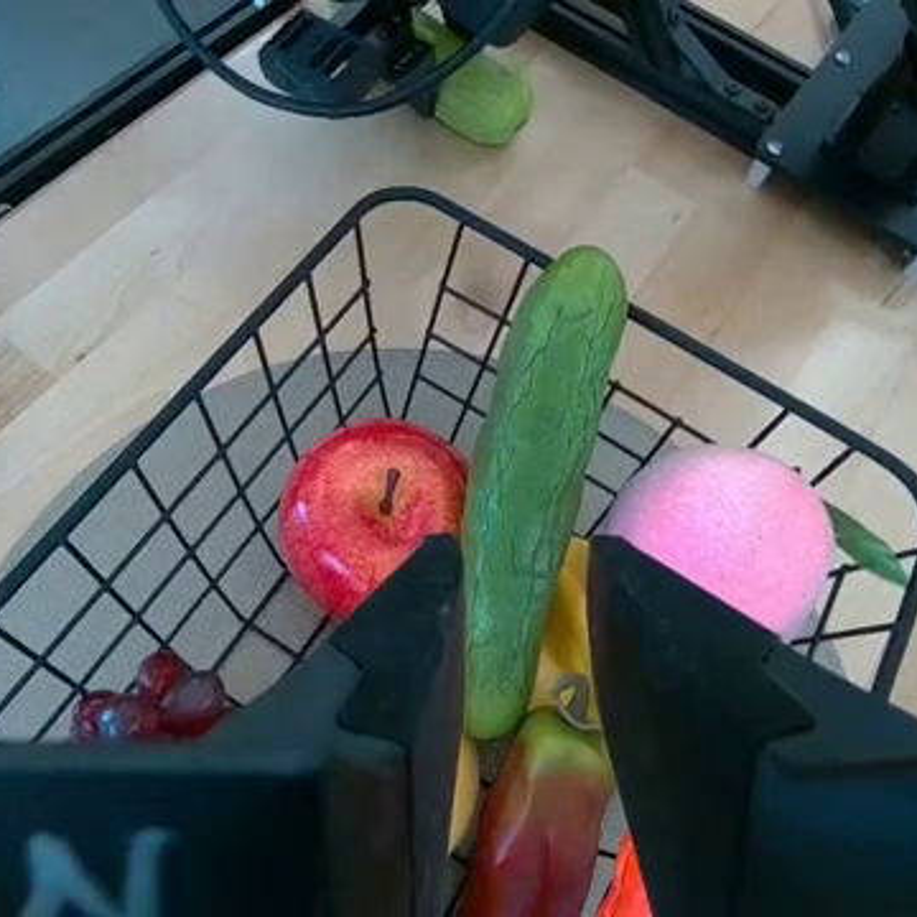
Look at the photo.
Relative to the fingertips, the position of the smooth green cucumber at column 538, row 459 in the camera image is higher.
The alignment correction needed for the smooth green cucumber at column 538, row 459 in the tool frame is 2.4 cm right and 3.9 cm down.
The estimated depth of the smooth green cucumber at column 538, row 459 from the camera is 26.5 cm.
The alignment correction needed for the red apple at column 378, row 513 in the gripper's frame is 3.0 cm left and 6.8 cm down.
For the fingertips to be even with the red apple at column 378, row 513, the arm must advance 17.4 cm.
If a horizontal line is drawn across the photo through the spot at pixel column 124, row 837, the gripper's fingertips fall above it.
